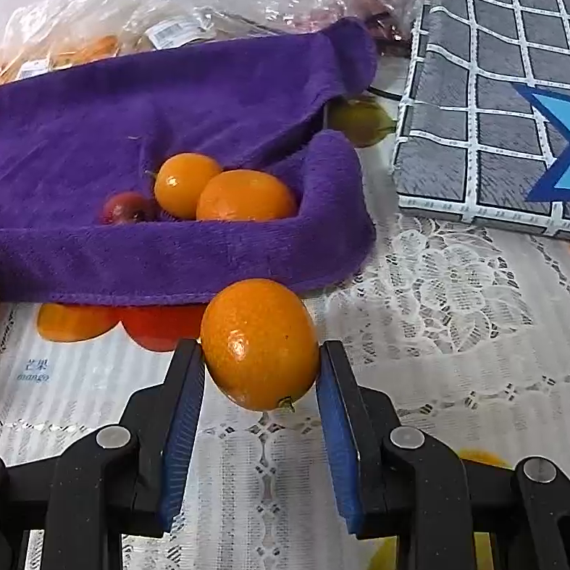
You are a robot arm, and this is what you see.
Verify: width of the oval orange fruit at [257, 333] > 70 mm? no
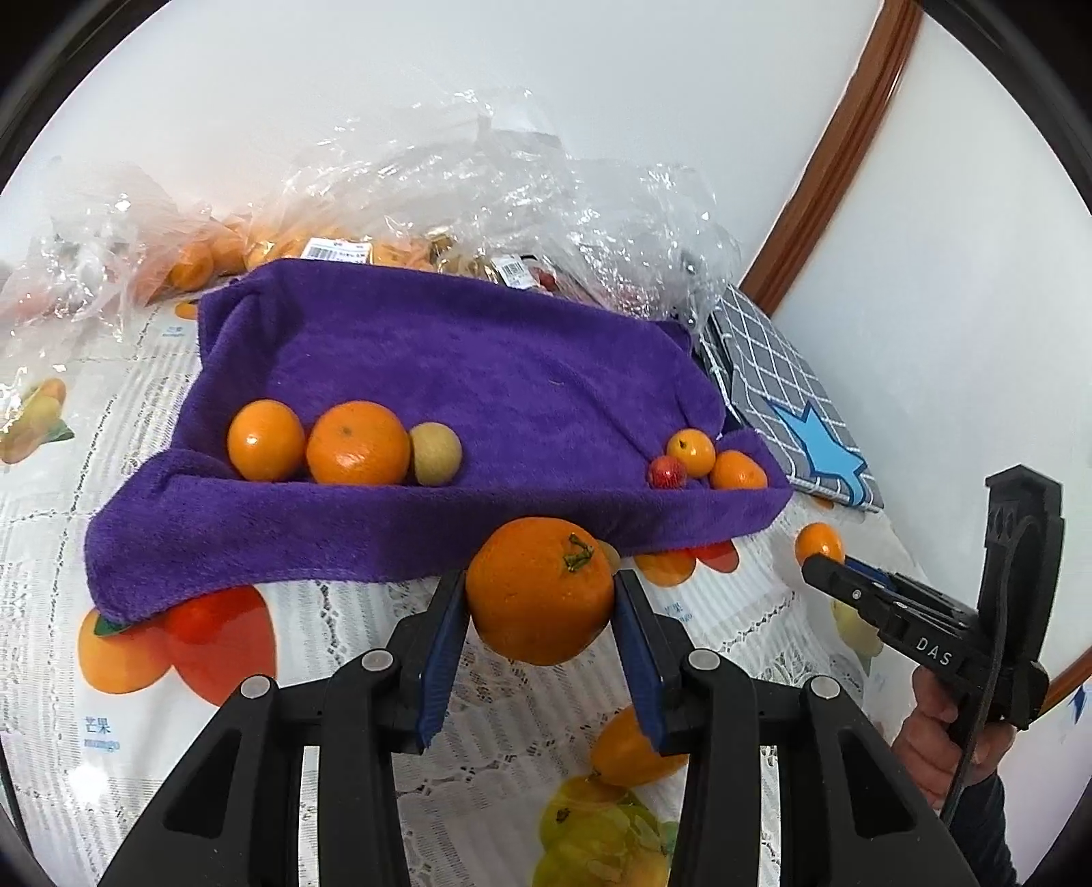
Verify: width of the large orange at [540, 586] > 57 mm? no
